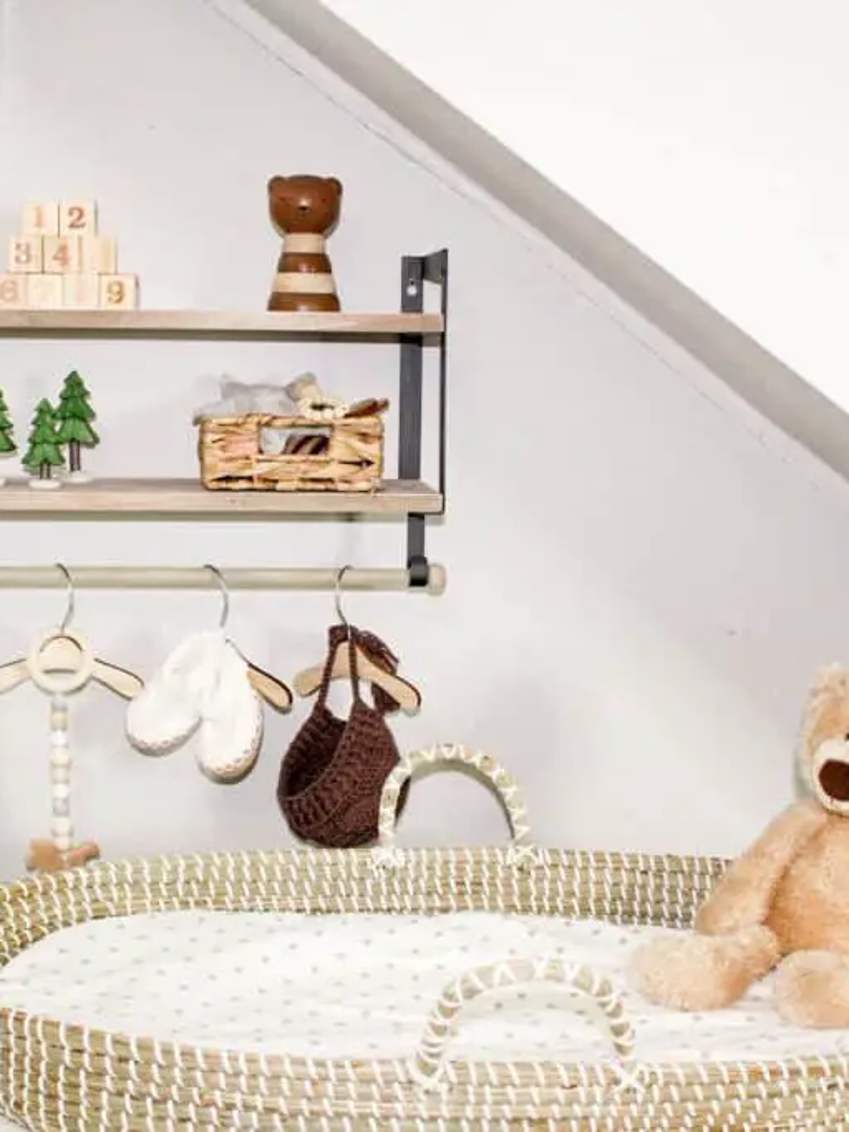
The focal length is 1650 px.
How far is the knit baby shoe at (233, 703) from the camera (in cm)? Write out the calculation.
Opposite edges: (236, 648), (211, 780)
Actual span across the view ~ 15.4 cm
Apparent span = sqrt((236 - 211)**2 + (780 - 648)**2) = 134 px
Distance from the camera = focal length * actual span / apparent span = 1650 * 15.4 / 134 = 189.6 cm
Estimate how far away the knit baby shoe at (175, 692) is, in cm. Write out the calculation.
Opposite edges: (225, 633), (134, 747)
Actual span across the view ~ 16.9 cm
Apparent span = sqrt((225 - 134)**2 + (747 - 633)**2) = 146 px
Distance from the camera = focal length * actual span / apparent span = 1650 * 16.9 / 146 = 191.0 cm
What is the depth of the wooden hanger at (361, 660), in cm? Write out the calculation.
Opposite edges: (339, 567), (414, 715)
Actual span across the view ~ 19.2 cm
Apparent span = sqrt((414 - 339)**2 + (715 - 567)**2) = 166 px
Distance from the camera = focal length * actual span / apparent span = 1650 * 19.2 / 166 = 190.8 cm
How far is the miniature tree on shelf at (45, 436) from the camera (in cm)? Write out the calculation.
Opposite edges: (43, 397), (43, 486)
Actual span across the view ~ 9.9 cm
Apparent span = 486 - 397 = 89 px
Distance from the camera = focal length * actual span / apparent span = 1650 * 9.9 / 89 = 183.5 cm
